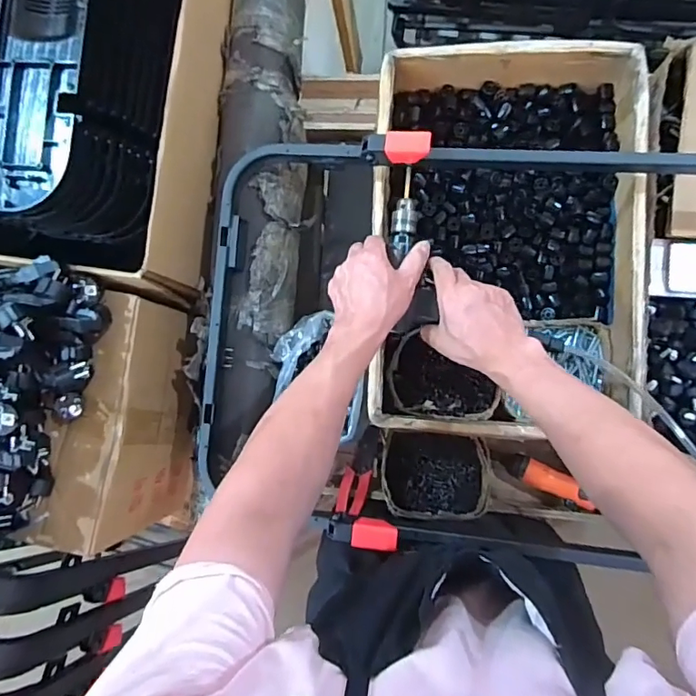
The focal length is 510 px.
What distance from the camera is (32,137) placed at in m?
0.59

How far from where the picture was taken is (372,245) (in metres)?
0.62

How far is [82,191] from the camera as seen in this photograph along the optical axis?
617 mm

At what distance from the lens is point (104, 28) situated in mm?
610

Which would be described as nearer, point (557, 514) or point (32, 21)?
point (32, 21)

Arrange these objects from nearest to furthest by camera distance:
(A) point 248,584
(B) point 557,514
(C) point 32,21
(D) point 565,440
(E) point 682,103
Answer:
(A) point 248,584
(D) point 565,440
(C) point 32,21
(E) point 682,103
(B) point 557,514

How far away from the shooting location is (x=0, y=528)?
2.023 ft

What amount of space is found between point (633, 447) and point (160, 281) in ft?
1.86

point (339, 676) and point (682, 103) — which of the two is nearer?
point (339, 676)

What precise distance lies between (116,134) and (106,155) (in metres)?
0.03

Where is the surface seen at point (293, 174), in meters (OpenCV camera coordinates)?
(-0.079, -0.249, 0.731)

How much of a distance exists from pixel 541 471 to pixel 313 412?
467 millimetres

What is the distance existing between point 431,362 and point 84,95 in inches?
22.61

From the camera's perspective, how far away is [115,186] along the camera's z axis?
644 millimetres

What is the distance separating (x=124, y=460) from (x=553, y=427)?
530 millimetres

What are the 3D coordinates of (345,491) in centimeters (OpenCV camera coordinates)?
(-0.4, 23.9, 85.4)

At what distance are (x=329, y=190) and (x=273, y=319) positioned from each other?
0.33 m

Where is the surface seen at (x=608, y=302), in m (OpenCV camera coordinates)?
(0.375, -0.066, 0.737)

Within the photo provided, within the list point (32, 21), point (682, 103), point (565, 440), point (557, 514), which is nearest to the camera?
point (565, 440)

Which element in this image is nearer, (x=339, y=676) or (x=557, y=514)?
(x=339, y=676)

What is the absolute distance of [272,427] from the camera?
500mm

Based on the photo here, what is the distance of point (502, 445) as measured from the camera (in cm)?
89.0

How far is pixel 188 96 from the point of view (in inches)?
26.19
